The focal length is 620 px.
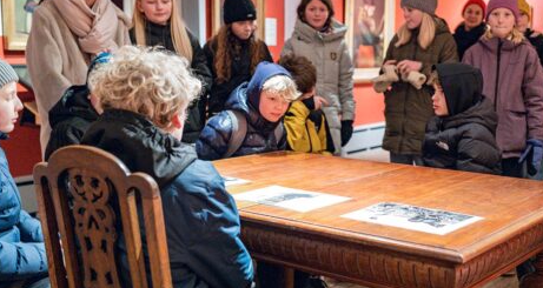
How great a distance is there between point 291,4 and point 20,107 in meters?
4.66

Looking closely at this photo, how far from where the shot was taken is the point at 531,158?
3.21 m

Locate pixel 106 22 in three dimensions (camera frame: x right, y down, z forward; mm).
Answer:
(-768, -572, 2989)

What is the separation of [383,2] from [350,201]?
19.9 feet

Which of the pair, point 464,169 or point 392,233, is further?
point 464,169

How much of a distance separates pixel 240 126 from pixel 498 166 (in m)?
1.25

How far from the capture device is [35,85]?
9.57ft

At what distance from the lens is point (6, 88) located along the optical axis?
6.62 feet

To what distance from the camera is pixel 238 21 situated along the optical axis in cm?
357

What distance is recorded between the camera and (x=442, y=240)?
151 centimetres

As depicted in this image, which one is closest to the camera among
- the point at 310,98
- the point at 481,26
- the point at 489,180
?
the point at 489,180

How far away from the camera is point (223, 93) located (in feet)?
11.8

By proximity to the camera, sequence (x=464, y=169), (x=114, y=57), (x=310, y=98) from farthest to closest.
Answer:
(x=310, y=98) → (x=464, y=169) → (x=114, y=57)

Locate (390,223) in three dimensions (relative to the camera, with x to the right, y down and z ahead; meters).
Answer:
(0.33, 0.22, 1.68)

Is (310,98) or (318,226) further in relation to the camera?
(310,98)

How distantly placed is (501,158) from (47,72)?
2.20 m

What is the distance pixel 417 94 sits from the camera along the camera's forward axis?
11.9ft

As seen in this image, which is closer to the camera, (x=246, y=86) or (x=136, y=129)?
(x=136, y=129)

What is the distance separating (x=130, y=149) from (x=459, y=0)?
269 inches

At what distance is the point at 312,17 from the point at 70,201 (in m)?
2.46

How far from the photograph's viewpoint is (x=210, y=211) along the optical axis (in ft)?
5.07

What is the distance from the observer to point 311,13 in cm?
385

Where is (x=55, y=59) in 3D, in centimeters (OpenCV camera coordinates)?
(-96, -38, 288)
